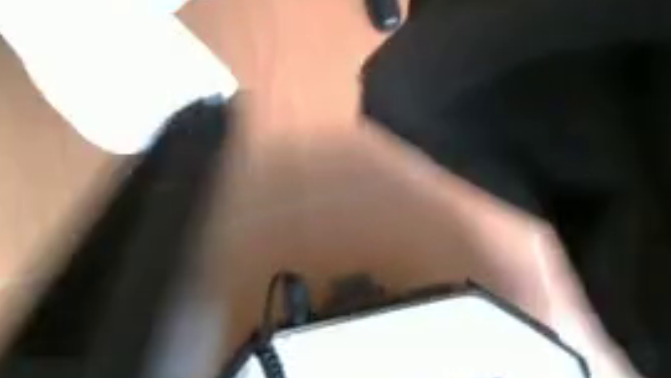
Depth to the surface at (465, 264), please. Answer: 1.157 metres
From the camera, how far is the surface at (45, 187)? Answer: 1.112 metres
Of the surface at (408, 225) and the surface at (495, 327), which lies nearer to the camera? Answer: The surface at (495, 327)
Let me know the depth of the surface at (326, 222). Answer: 1.142 metres
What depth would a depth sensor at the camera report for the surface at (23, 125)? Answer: 1.108 metres
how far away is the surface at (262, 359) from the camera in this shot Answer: 0.867 metres
